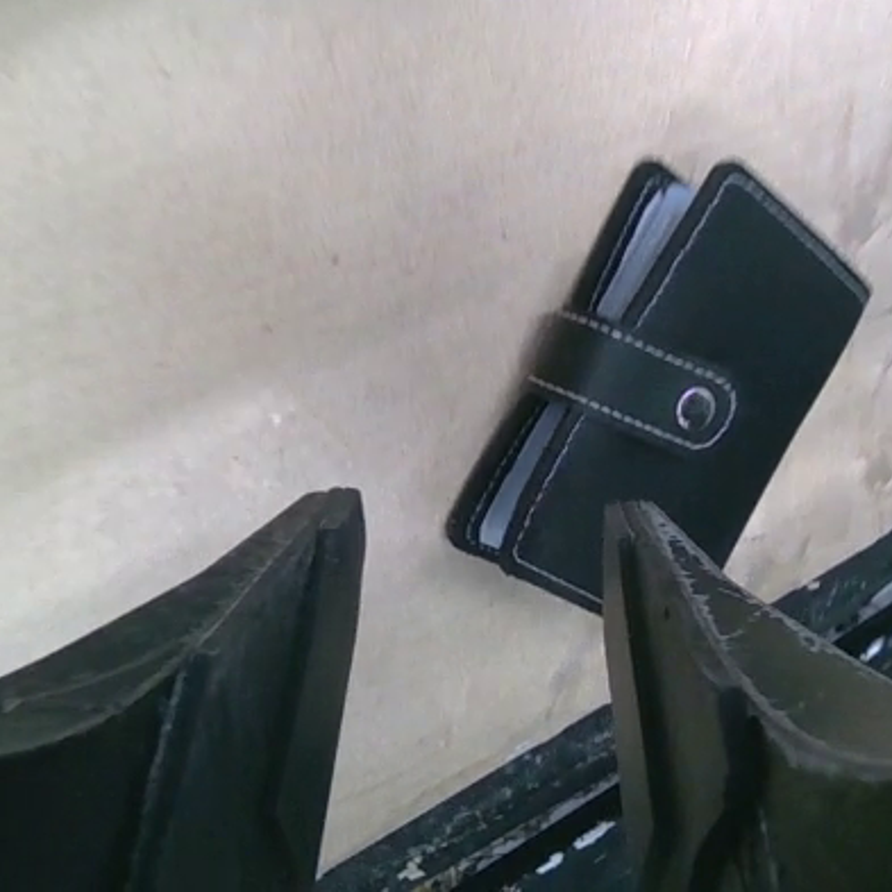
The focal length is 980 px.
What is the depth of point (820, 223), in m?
0.27
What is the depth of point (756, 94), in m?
0.25
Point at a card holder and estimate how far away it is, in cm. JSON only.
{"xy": [695, 337], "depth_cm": 22.5}
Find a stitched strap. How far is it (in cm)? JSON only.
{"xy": [648, 391], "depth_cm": 21.8}
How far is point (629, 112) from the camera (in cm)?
23.3
